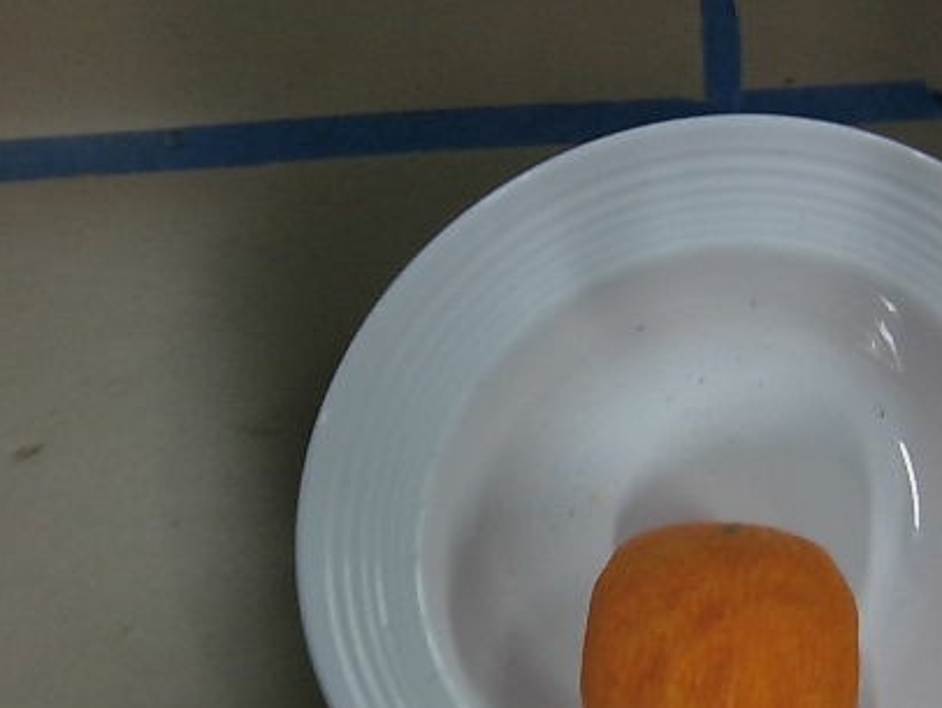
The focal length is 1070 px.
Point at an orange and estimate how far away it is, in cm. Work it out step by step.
Position in the image: (722, 627)
Opposite edges: (583, 666), (857, 666)
Size in pixels = 857 − 583 = 274 px
Physical size ≈ 7.2 cm
Depth = focal length × physical size / size in pixels = 1070 × 7.2 / 274 = 28.1 cm
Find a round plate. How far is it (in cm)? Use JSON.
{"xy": [722, 319], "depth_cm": 29.8}
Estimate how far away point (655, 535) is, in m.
0.303
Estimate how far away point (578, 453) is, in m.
0.308
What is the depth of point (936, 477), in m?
0.319
